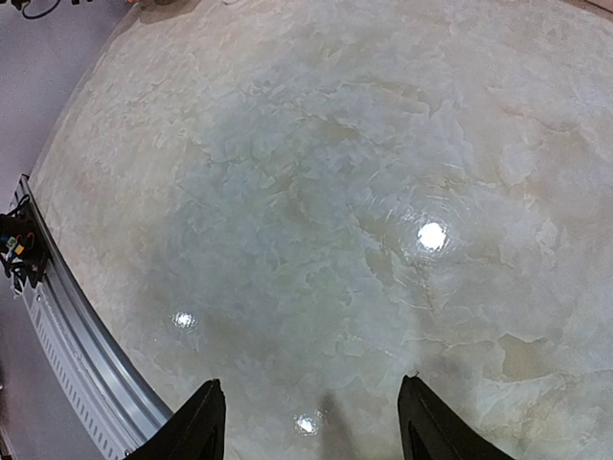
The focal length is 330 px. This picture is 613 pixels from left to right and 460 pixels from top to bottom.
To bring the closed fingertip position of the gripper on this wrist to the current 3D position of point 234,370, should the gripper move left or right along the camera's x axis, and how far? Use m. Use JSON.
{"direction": "left", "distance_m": 0.057}

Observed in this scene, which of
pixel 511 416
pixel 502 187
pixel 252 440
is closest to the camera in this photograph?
pixel 511 416

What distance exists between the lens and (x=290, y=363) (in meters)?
0.21

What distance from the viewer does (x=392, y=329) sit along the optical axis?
19.3 centimetres

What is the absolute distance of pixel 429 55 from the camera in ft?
0.74

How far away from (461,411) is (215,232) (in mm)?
224

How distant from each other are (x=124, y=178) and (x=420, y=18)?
1.145 feet

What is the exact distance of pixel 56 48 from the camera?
445 millimetres

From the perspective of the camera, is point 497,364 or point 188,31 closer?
point 497,364

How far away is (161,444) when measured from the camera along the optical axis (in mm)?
57

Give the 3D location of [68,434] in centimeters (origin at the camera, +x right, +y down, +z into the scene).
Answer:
(-31.2, 26.8, 28.6)

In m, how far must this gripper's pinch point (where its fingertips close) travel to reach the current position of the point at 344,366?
0.11

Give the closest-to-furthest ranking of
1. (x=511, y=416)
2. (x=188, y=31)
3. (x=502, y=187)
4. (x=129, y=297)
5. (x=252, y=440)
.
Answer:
1. (x=511, y=416)
2. (x=502, y=187)
3. (x=252, y=440)
4. (x=129, y=297)
5. (x=188, y=31)

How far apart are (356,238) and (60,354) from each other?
39.7cm

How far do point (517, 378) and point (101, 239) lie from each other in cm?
41.1

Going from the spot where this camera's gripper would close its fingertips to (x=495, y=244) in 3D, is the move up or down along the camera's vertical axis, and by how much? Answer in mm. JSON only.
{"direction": "up", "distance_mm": 43}

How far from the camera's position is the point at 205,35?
346 mm

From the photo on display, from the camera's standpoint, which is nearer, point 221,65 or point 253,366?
point 253,366

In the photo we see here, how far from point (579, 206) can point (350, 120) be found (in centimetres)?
17.8

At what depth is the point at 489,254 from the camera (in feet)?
0.59

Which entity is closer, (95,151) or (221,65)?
(221,65)

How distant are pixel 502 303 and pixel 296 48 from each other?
0.28 metres

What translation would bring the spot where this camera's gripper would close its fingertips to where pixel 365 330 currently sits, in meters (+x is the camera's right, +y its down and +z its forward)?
(0.035, 0.012, 0.106)

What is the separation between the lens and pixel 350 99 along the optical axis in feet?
0.80

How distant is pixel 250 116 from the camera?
27.8 centimetres

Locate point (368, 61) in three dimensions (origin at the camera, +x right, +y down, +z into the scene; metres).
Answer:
(0.050, -0.139, 0.246)

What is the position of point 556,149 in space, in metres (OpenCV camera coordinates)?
(0.171, -0.055, 0.175)
